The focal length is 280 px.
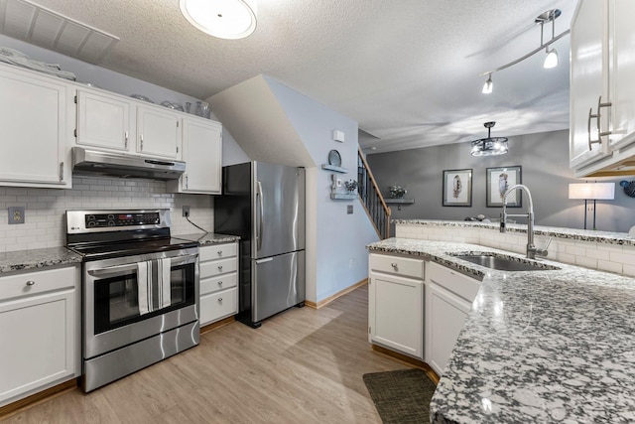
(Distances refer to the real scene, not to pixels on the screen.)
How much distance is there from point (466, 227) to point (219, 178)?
260 cm

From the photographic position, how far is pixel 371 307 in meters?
2.43

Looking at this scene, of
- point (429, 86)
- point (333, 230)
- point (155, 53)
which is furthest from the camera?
point (333, 230)

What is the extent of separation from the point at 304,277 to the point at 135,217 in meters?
1.96

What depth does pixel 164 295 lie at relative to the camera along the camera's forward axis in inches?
90.7

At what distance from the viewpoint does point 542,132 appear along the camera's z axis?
195 inches

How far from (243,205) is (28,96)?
1.78 meters

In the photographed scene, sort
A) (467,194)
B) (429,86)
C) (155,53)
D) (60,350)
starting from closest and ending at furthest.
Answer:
(60,350)
(155,53)
(429,86)
(467,194)

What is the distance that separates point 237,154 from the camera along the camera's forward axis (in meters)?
3.71

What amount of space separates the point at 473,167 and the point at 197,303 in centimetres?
544

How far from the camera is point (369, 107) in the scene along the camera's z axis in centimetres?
365

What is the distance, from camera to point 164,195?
9.82 feet

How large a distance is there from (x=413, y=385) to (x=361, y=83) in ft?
9.03

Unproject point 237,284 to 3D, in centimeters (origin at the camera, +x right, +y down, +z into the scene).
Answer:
(-87, 79, 304)

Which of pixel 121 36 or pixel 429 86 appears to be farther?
pixel 429 86

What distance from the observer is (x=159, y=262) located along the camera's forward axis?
226cm

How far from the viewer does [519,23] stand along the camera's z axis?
6.38 ft

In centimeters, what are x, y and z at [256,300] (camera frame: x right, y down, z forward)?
(-64, 93, 293)

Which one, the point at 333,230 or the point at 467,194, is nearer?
the point at 333,230

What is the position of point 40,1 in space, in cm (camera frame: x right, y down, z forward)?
(-172, -131, 174)

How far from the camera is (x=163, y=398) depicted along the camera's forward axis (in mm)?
1865

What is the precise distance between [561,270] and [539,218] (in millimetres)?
4349
